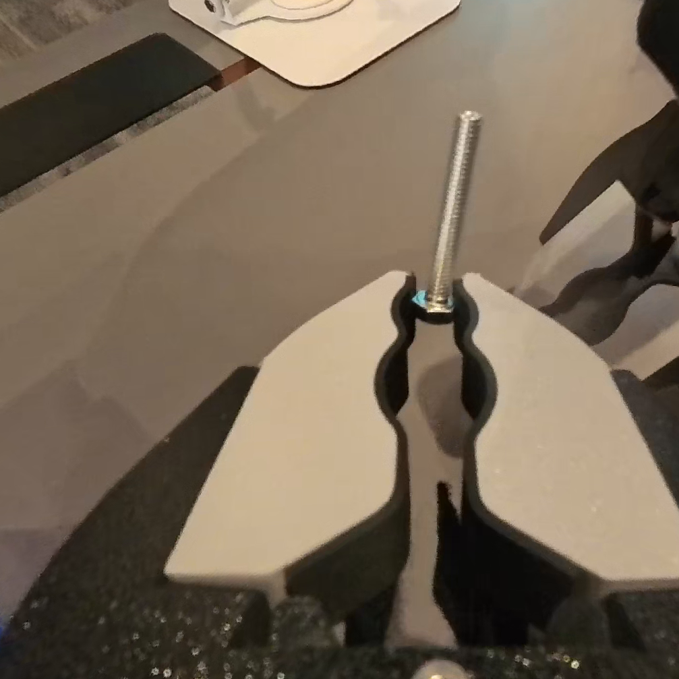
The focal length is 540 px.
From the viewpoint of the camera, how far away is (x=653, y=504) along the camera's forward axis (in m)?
0.07

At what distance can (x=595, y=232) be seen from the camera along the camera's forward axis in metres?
0.20

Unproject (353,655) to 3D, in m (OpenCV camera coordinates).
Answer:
(0.002, 0.030, 0.054)

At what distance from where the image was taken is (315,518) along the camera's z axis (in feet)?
0.24

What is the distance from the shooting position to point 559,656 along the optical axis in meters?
0.05

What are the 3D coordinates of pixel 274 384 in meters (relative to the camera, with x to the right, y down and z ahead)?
(-0.010, 0.007, 0.096)

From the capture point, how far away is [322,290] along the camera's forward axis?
29.7cm

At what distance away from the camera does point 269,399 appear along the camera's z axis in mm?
92

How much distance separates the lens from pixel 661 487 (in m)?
0.07

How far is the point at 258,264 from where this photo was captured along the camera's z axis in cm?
31.7

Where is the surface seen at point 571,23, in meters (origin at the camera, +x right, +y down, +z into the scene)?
(0.177, -0.241, 0.380)

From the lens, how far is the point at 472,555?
0.07m
